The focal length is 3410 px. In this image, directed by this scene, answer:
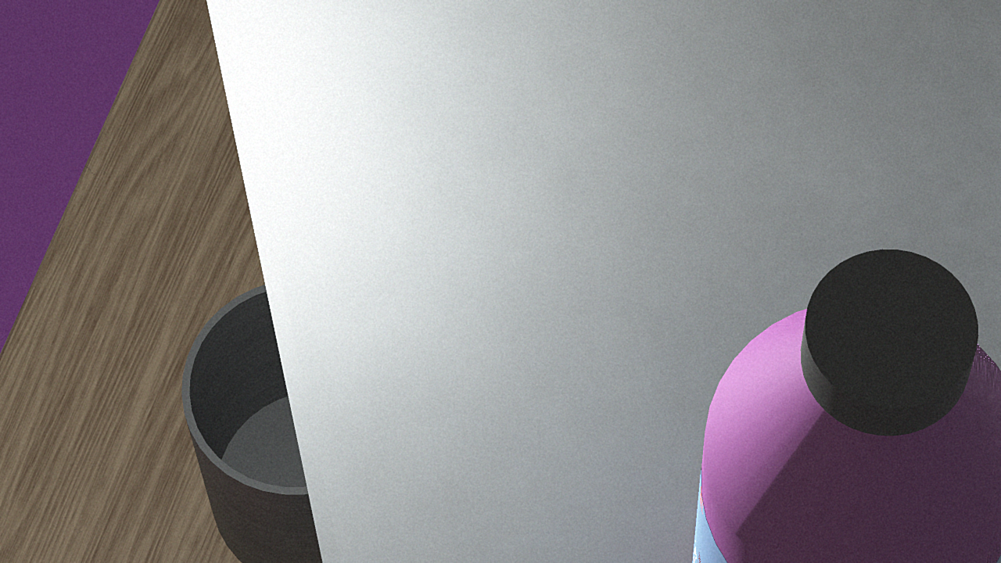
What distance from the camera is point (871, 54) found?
823 mm

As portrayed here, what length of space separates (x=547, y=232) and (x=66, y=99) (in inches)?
68.97

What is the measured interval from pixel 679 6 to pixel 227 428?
23.89 inches

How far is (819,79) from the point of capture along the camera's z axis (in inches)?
32.31

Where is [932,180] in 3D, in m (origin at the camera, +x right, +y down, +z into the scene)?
(0.103, -0.024, 0.809)

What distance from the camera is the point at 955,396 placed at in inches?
23.32

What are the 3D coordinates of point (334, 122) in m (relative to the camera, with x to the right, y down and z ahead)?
(-0.040, -0.038, 0.819)

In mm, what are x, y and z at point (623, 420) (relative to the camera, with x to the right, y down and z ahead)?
(28, 32, 786)

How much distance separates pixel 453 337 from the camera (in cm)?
79.5

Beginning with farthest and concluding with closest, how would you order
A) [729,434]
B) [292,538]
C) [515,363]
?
[292,538] > [515,363] > [729,434]

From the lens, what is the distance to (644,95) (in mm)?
820

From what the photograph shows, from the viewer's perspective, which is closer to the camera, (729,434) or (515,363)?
(729,434)

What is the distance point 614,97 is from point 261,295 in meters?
0.52

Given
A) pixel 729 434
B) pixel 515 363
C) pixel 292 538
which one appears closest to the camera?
pixel 729 434

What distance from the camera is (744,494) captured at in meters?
0.63

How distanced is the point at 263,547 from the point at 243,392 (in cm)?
7.2

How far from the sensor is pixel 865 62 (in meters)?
0.82

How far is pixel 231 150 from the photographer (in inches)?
58.00

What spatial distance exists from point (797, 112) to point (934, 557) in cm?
21.3

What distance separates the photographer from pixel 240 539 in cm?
136.4

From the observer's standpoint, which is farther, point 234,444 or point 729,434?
point 234,444

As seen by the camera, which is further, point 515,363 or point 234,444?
point 234,444

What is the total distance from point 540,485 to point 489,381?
28mm
